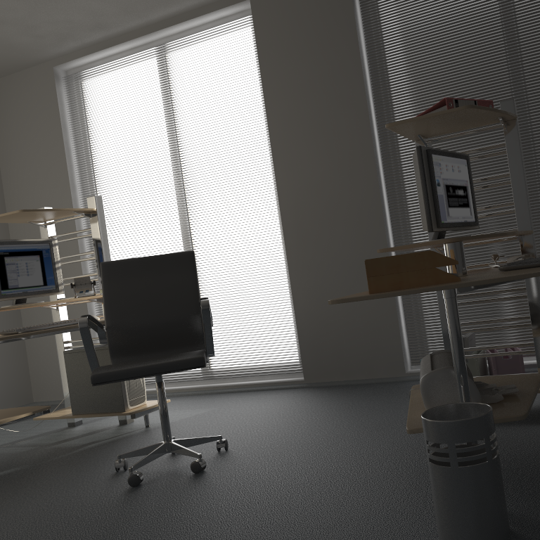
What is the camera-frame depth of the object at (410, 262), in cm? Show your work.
Opposite edges: (365, 270), (454, 259)
True span across the view ≈ 31.5 cm
Apparent span = √((454 - 365)² + (270 - 259)²) = 90 px
Focal length ≈ 620 px
Distance from the camera = focal length × true span / apparent span = 620 × 31.5 / 90 = 217.0 cm
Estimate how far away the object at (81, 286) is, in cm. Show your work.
Opposite edges: (70, 283), (95, 283)
True span across the view ≈ 17.1 cm
Apparent span = 95 - 70 = 25 px
Distance from the camera = focal length × true span / apparent span = 620 × 17.1 / 25 = 424.1 cm
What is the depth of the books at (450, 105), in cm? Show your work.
Opposite edges: (417, 114), (494, 106)
True span across the view ≈ 37.8 cm
Apparent span = √((494 - 417)² + (114 - 106)²) = 77 px
Distance from the camera = focal length × true span / apparent span = 620 × 37.8 / 77 = 304.4 cm
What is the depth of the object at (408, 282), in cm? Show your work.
Opposite edges: (368, 286), (456, 275)
True span across the view ≈ 31.3 cm
Apparent span = √((456 - 368)² + (286 - 275)²) = 89 px
Distance from the camera = focal length × true span / apparent span = 620 × 31.3 / 89 = 218.0 cm
